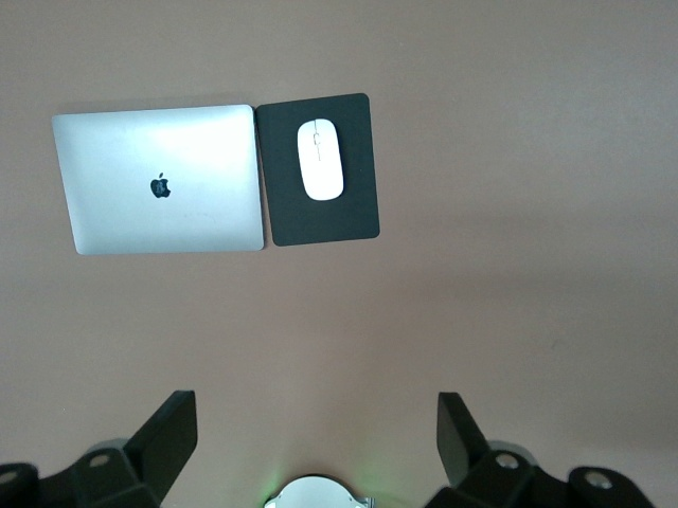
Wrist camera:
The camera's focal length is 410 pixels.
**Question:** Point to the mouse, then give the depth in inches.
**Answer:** [320, 159], 23.1 inches

